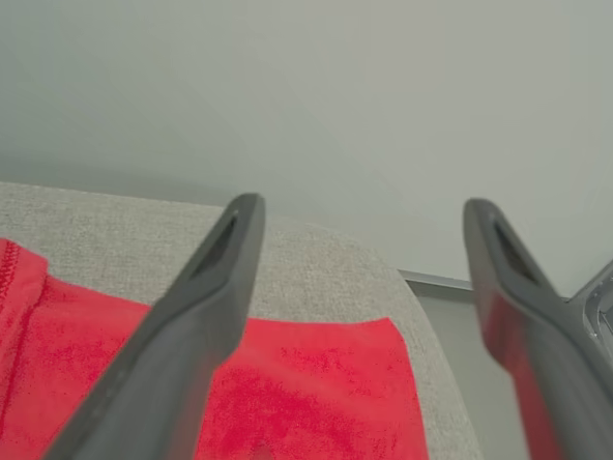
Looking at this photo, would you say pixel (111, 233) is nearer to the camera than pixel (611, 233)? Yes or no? yes
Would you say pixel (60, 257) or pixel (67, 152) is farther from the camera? pixel (67, 152)
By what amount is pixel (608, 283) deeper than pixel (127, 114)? about 10.4 inches
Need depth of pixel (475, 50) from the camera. about 19.8 inches
